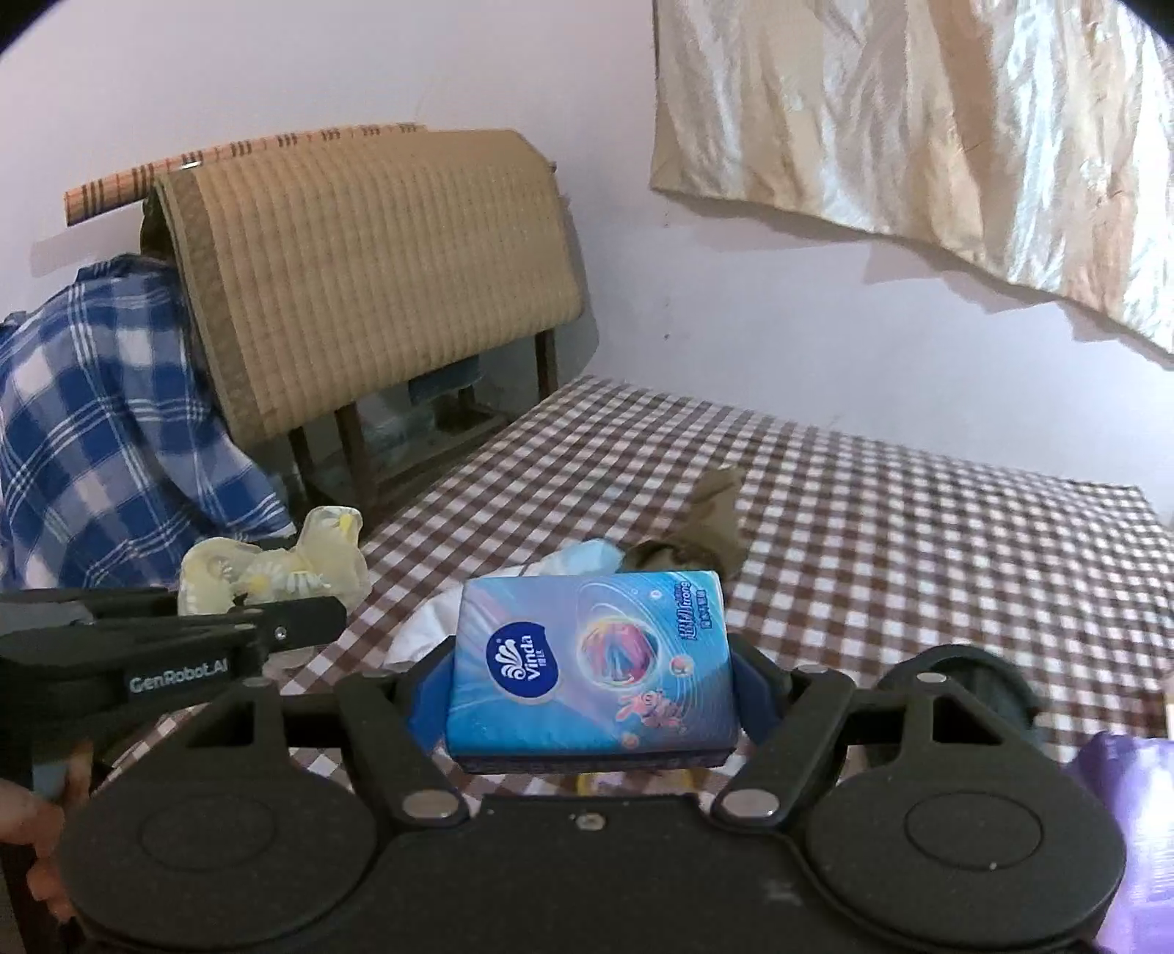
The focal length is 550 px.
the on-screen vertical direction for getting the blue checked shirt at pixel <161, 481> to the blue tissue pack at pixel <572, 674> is down
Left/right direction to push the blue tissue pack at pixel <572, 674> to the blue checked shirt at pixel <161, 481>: left.
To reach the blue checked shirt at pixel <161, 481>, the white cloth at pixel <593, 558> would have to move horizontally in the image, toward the left.
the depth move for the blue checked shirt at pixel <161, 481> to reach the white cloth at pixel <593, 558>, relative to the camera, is closer
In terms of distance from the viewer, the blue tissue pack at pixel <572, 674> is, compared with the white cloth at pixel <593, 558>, closer.
